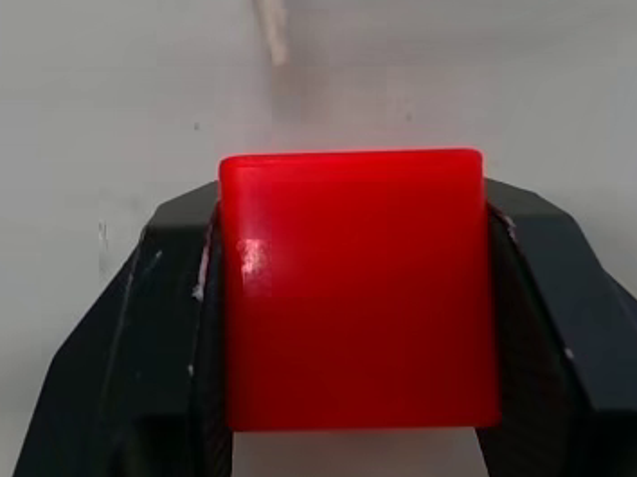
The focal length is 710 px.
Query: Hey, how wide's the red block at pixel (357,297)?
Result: 28 mm
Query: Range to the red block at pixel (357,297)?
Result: 75 mm
